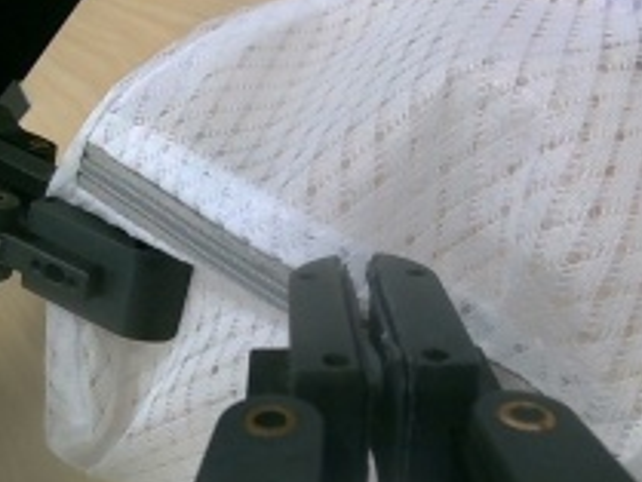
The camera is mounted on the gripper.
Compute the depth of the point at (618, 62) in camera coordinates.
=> It's 15.1cm away.
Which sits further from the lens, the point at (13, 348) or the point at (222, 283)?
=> The point at (13, 348) is farther.
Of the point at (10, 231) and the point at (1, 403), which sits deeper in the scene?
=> That's the point at (1, 403).
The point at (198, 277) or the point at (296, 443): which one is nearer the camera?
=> The point at (296, 443) is nearer.
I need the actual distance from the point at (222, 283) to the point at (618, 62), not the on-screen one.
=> Roughly 10.0cm.
